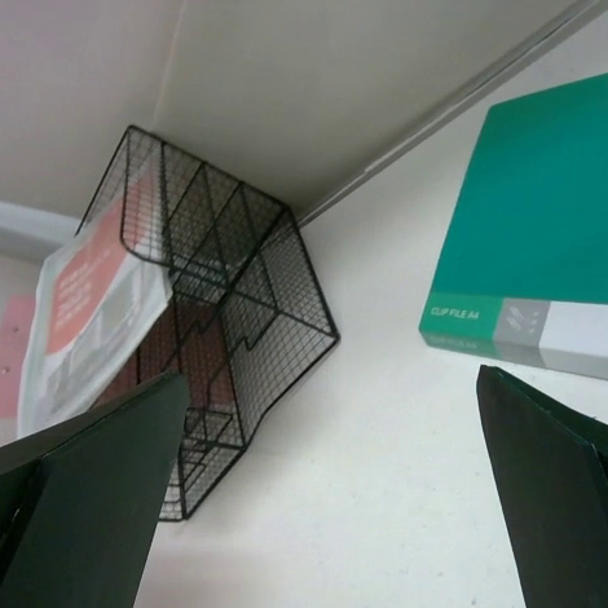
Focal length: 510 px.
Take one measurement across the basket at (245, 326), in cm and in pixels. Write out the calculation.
Physical size ≈ 44.0 cm
Edge pixels: (129, 127), (249, 445)
Apparent size = √((249 − 129)² + (445 − 127)²) = 340 px
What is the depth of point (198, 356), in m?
0.827
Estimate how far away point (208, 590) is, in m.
0.645
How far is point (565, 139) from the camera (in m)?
0.416
